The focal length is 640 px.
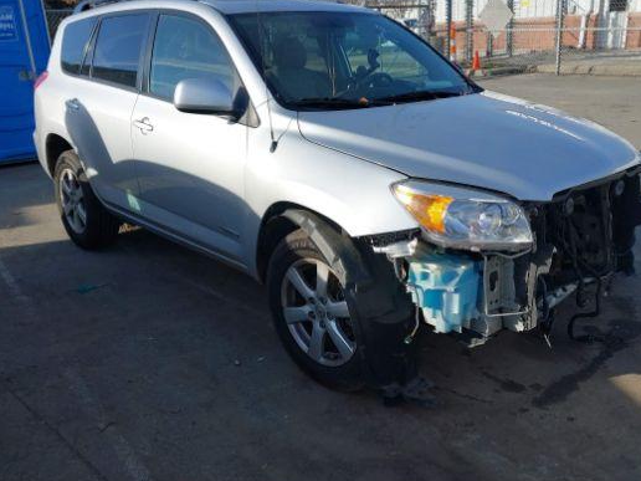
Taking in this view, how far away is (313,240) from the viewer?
3.06m

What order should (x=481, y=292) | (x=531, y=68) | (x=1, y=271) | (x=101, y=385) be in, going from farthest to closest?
(x=531, y=68) → (x=1, y=271) → (x=101, y=385) → (x=481, y=292)

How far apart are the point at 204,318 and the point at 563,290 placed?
225cm

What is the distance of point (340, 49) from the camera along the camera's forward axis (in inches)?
159

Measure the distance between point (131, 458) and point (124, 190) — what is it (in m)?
2.32

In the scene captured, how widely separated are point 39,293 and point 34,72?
5787mm

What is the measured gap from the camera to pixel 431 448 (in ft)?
9.40

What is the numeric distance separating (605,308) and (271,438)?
93.2 inches

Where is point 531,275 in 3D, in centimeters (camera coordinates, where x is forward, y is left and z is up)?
(285, -94, -16)

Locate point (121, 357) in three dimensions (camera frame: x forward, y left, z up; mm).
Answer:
(3783, 1162, -681)

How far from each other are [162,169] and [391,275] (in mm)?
1931

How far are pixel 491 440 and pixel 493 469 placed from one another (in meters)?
0.19

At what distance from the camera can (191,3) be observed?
159 inches

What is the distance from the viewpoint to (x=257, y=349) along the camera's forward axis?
3.78 m

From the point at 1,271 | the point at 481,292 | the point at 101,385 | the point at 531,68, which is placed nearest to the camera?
the point at 481,292

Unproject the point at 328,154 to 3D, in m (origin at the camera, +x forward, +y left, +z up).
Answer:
(3.09, -0.04, 0.41)

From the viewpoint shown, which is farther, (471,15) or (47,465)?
(471,15)

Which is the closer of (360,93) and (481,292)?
(481,292)

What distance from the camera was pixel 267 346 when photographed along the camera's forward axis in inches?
150

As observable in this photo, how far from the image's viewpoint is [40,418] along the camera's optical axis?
127 inches

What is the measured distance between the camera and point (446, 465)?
9.05 ft

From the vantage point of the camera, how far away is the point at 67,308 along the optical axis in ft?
14.7

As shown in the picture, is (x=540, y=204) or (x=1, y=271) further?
(x=1, y=271)
